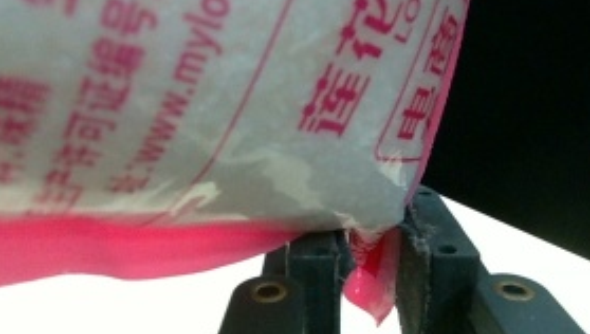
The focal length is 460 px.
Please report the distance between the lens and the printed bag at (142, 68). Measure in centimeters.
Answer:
5.1 centimeters from the camera.
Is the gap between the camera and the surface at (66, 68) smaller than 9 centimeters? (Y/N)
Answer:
Y
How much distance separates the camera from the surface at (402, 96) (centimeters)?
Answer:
7.2 centimeters from the camera.
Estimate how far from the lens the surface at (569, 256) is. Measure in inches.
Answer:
That's 10.8 inches.
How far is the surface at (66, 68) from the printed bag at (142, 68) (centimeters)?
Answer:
I get 0.7 centimeters.
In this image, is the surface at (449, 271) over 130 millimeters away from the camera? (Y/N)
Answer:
N
